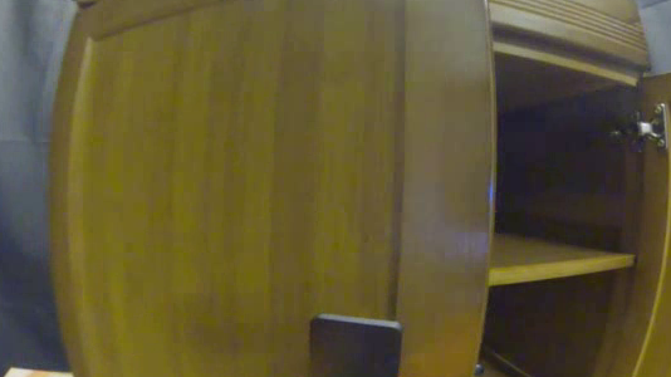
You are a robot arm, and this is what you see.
<question>By what amount is the point at x=592, y=235 deeper than the point at x=288, y=358? No need to be exact.</question>
<answer>approximately 28cm</answer>
<question>Give the depth of the point at x=637, y=260 relative to the camera. No need to be exact.</question>
<answer>approximately 36cm</answer>
<question>How far apart, point to point, are the point at x=176, y=376 and the point at x=637, y=260? No need to be exact.</question>
<answer>approximately 47cm</answer>
<question>How far is the point at x=545, y=38 located from the point at x=592, y=235? No need to be exact.</question>
<answer>approximately 30cm</answer>
<question>What distance is the point at x=545, y=38 from the camera at? No need to be exact.</question>
<answer>approximately 31cm</answer>
